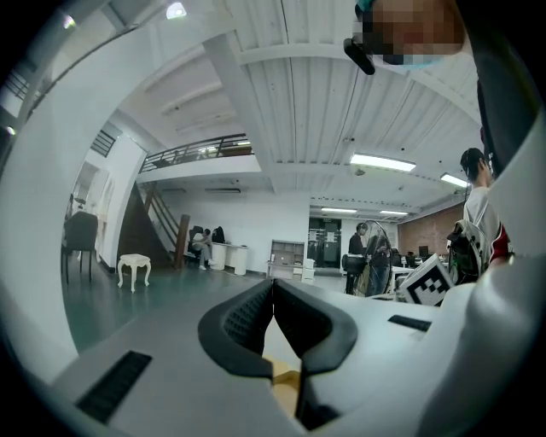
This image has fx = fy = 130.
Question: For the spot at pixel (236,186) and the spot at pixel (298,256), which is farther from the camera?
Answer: the spot at pixel (236,186)

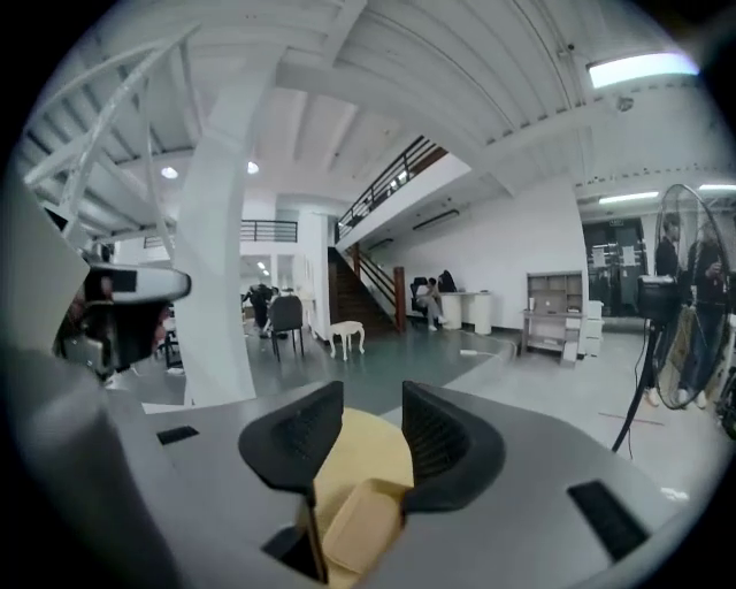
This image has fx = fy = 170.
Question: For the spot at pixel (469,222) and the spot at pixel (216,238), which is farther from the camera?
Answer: the spot at pixel (469,222)

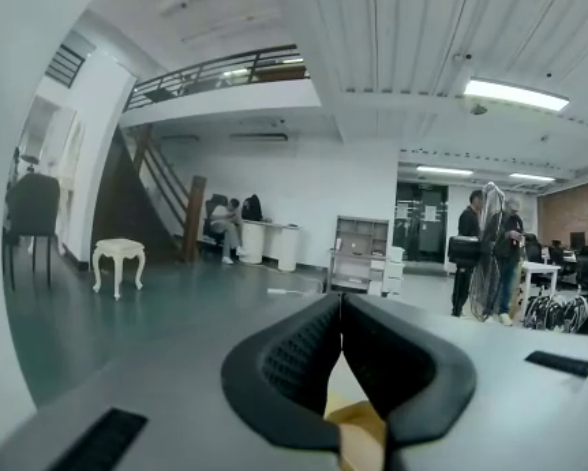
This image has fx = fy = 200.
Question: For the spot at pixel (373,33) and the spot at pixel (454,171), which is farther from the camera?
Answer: the spot at pixel (454,171)

